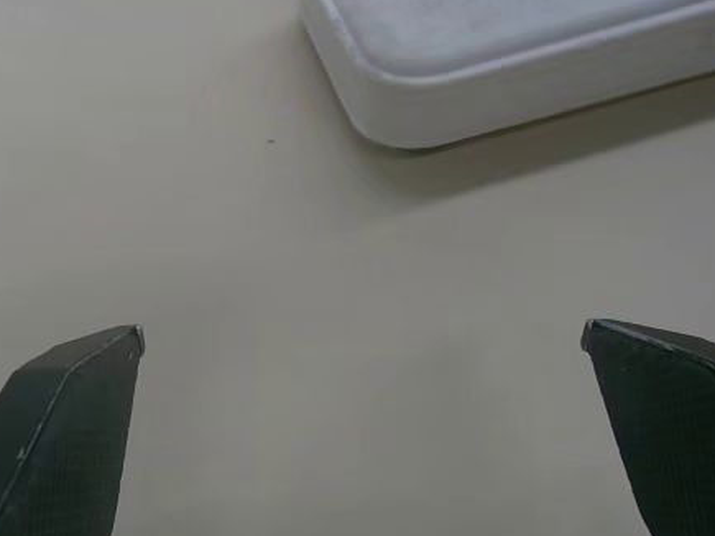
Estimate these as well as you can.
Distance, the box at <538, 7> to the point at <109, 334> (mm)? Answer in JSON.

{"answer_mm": 112}

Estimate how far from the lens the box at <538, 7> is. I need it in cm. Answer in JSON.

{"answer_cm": 14.4}

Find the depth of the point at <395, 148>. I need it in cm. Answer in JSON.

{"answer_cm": 16.5}

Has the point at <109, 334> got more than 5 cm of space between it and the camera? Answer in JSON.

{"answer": true}

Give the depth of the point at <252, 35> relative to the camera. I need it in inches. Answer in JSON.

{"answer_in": 7.5}

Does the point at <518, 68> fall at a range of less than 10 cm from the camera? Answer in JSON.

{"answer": false}

